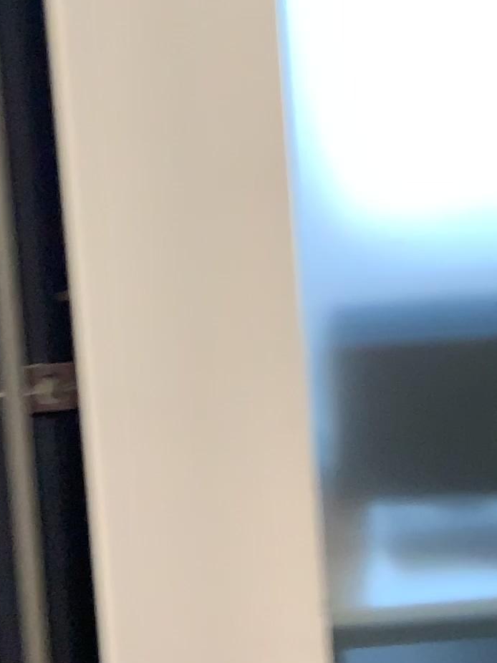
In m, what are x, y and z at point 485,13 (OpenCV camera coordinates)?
(0.34, -0.46, 1.64)

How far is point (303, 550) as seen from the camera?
50.8 inches

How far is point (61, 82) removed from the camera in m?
1.19

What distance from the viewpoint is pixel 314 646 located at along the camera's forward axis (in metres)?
1.31

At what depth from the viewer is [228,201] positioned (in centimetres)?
122

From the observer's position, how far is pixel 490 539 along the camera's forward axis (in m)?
1.76

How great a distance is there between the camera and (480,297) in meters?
1.70

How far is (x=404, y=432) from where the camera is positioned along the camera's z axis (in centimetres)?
172

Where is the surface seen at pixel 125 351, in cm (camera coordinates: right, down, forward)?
(-13, 2, 124)

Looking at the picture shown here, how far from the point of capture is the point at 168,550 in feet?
4.20

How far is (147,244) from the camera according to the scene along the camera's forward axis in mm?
1226

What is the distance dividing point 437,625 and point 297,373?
694 millimetres

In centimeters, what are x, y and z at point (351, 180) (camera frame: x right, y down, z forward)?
(15, -22, 166)
